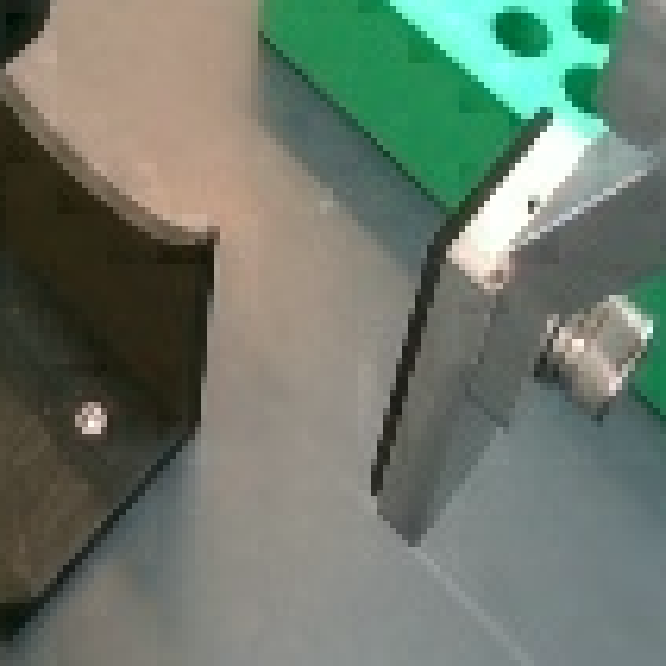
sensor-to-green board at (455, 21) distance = 38.9 cm
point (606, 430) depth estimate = 37.1 cm
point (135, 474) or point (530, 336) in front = point (530, 336)
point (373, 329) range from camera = 37.5 cm
